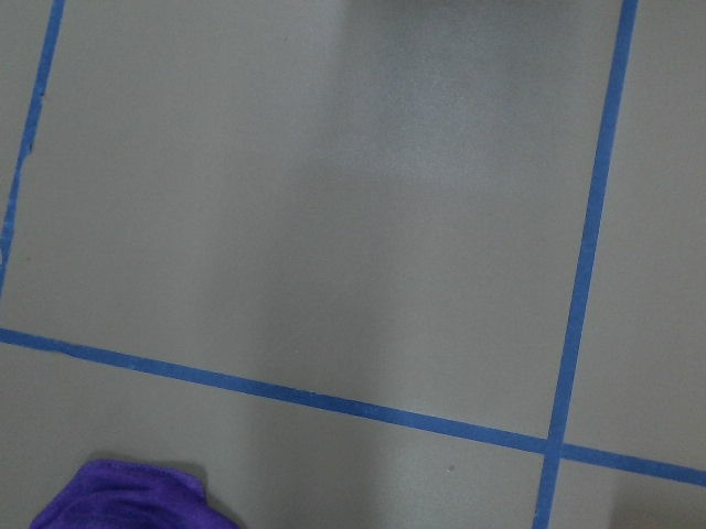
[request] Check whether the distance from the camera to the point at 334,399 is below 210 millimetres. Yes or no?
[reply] no
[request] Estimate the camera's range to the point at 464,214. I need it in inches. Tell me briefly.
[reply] From the viewpoint of this photo, the point at 464,214 is 13.5 inches away.
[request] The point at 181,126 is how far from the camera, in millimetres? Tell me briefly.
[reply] The point at 181,126 lies at roughly 361 millimetres from the camera.
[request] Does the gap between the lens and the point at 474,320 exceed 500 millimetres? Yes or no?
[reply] no
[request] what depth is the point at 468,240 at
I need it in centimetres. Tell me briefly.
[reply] The camera sees the point at 468,240 at a depth of 34.1 centimetres.
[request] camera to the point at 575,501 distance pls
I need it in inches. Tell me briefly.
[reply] The point at 575,501 appears at a camera distance of 12.8 inches.
